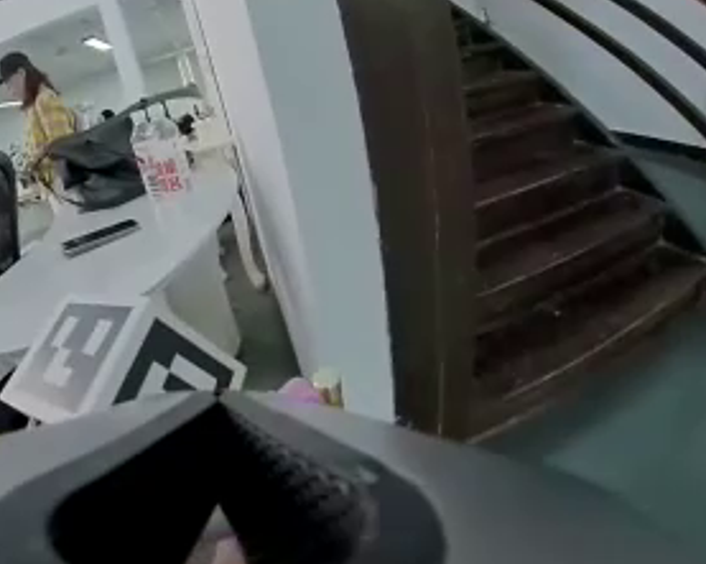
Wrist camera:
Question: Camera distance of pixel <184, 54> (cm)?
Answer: 360.4

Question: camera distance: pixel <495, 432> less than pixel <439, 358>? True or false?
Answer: false

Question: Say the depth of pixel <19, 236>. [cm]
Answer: 71.8

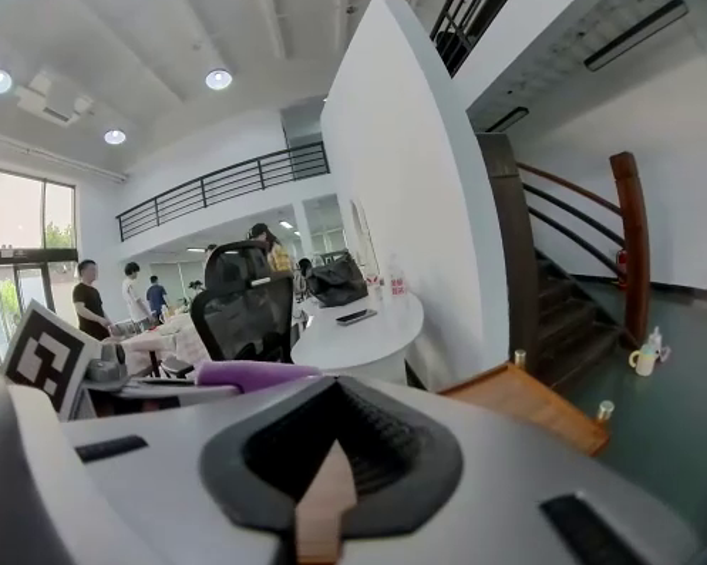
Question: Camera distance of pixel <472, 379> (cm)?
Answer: 43.4

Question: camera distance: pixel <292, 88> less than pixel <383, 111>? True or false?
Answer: false

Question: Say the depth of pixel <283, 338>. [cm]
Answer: 98.1

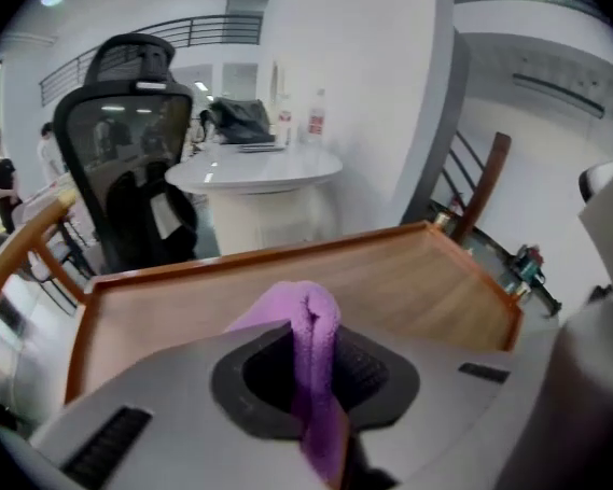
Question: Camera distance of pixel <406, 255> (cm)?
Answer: 24.9

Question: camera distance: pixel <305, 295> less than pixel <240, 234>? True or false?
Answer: true

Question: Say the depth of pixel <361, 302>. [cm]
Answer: 18.1

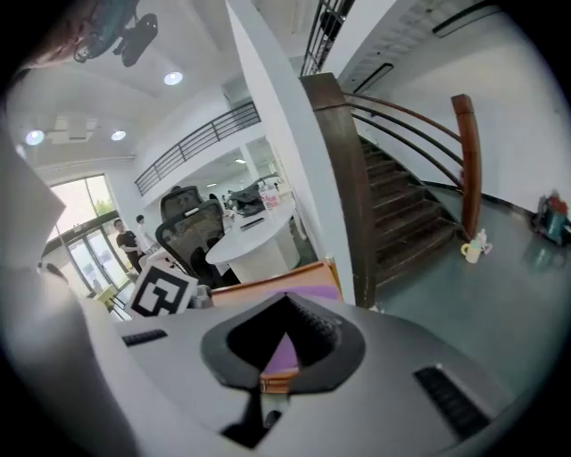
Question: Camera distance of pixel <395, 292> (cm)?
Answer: 75.4

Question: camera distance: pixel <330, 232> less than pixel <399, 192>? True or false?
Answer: true

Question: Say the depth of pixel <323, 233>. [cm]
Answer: 53.8

